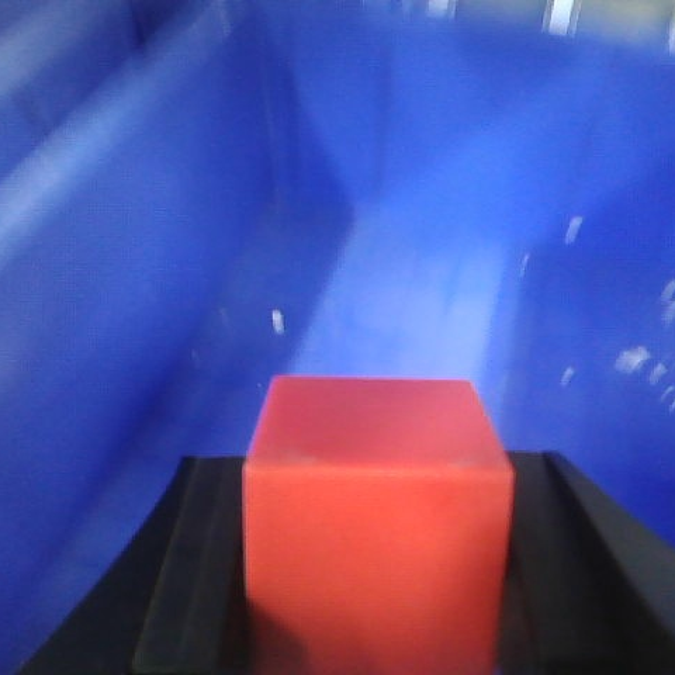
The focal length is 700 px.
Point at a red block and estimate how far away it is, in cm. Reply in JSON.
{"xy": [378, 481], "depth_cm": 8.8}
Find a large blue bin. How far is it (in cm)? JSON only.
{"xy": [214, 197], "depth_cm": 43.5}
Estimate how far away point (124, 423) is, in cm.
37.7
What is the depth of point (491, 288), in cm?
48.2
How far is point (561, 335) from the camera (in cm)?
45.6
